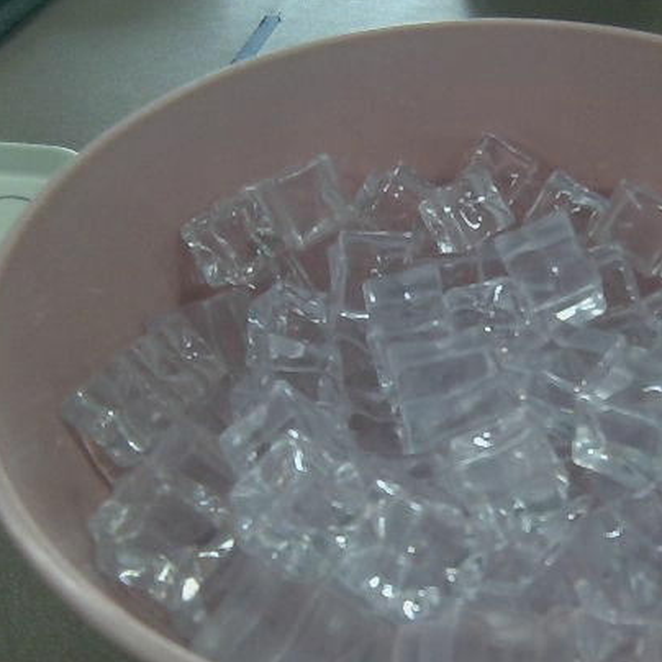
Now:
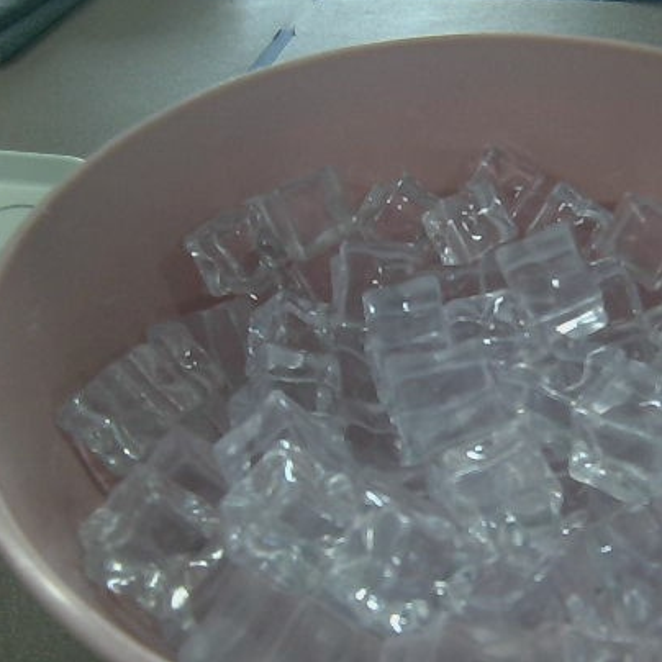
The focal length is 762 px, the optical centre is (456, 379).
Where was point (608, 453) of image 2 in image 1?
[611, 438]
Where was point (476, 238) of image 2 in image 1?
[473, 226]
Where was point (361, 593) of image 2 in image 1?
[374, 581]
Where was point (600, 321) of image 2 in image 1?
[599, 308]
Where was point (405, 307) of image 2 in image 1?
[406, 296]
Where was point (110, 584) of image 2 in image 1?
[122, 576]
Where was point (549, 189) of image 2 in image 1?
[546, 176]
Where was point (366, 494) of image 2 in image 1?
[376, 482]
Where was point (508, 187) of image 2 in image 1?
[504, 175]
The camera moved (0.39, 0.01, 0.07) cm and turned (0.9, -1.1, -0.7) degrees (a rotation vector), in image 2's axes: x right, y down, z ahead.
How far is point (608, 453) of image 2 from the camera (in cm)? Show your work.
Match in image 1: (611, 438)
Lens distortion: small
With the camera's turn undone = (611, 438) rotated by (-0.9, 1.1, 0.7) degrees = (626, 452)
Parallax in x = 626 - 608 = 18 px
Pixels from centre = 626 - 456 = 170 px
Depth = (focal length * move right - pixels from centre * move ahead) / parallax = (762 * 0.39 - 170 * 0.07) / 18 = (297.18 - 11.9) / 18 = 285.28 / 18 = 15.8 cm
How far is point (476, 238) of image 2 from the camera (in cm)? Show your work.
Match in image 1: (473, 226)
Lens distortion: small
With the camera's turn undone = (473, 226) rotated by (-0.9, 1.1, 0.7) degrees = (489, 239)
Parallax in x = 489 - 476 = 13 px
Pixels from centre = 489 - 456 = 33 px
Depth = (focal length * move right - pixels from centre * move ahead) / parallax = (762 * 0.39 - 33 * 0.07) / 13 = (297.18 - 2.31) / 13 = 294.87 / 13 = 22.7 cm
